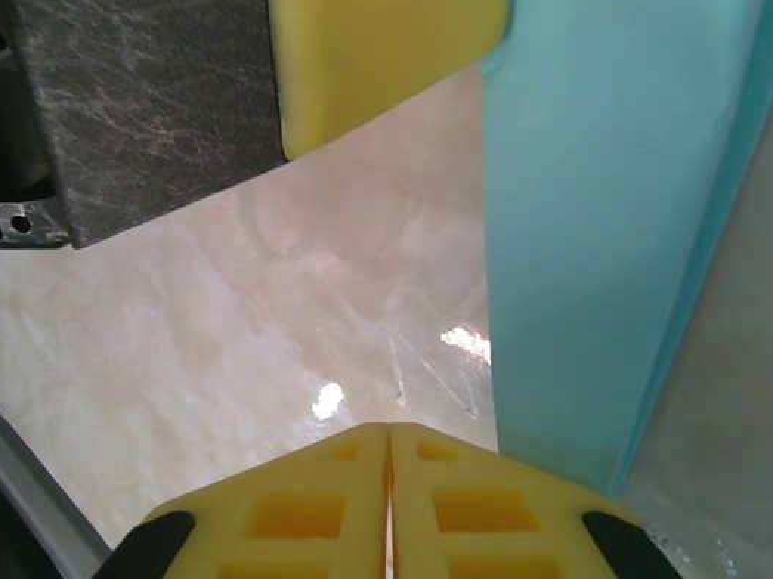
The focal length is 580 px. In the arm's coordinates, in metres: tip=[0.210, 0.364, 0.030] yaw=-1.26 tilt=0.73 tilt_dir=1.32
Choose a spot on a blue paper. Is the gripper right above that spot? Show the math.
Blue paper: pixel (621, 84)
Going straight down, the gripper lands at: (462, 407)
Error right in the picture ≈ 0.029 m
Error up in the picture ≈ 0.057 m
Picture right, in the arm's axes = (cos(yaw), sin(yaw)) = (cos(-1.26), sin(-1.26)) = (0.306, -0.952)
Picture up, in the arm's axes = (-sin(yaw), cos(yaw)) = (0.952, 0.306)
Move = error right × picture right + error up × picture up = 0.029 × (0.306, -0.952) + 0.057 × (0.952, 0.306) = (0.063, -0.010) m
New position = tip + move = (0.210, 0.364) + (0.063, -0.010) = (0.273, 0.354) m
Distance to move = √(0.063² + (-0.010)²) = 0.064 m
Lined up (within 0.02 m)? 0.064 ≥ 0.02, so no
